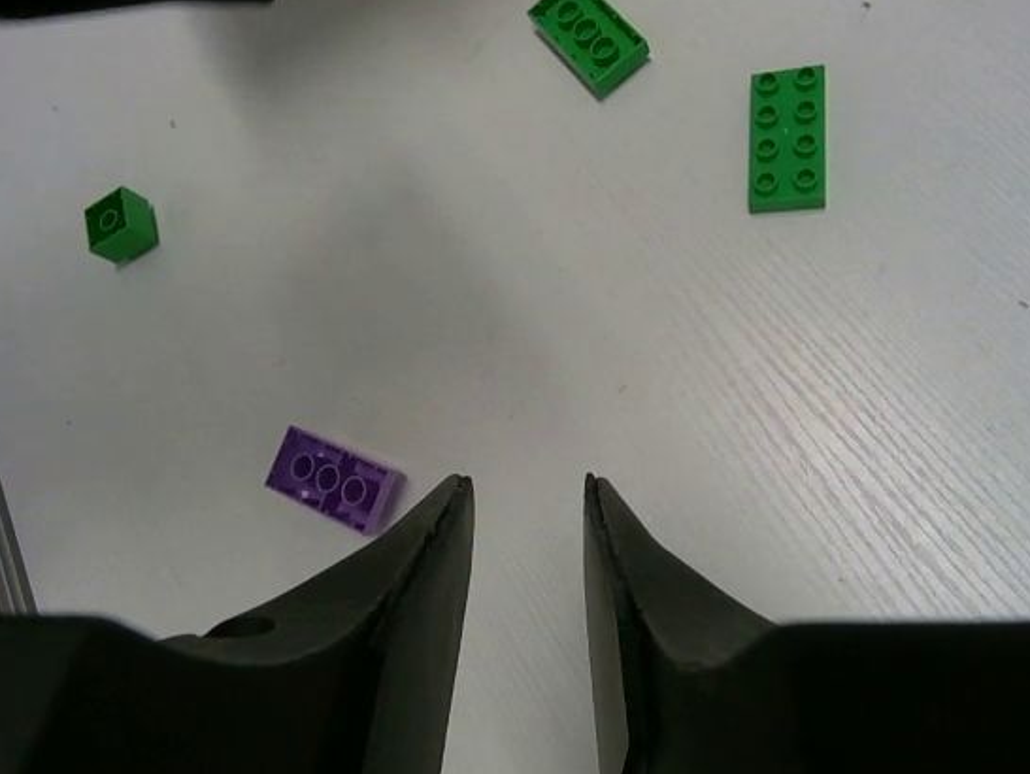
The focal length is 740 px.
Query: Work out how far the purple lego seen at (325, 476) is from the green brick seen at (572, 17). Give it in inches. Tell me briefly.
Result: The distance is about 10.0 inches.
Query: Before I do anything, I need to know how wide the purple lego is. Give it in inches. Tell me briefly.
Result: About 1.2 inches, judging by the image.
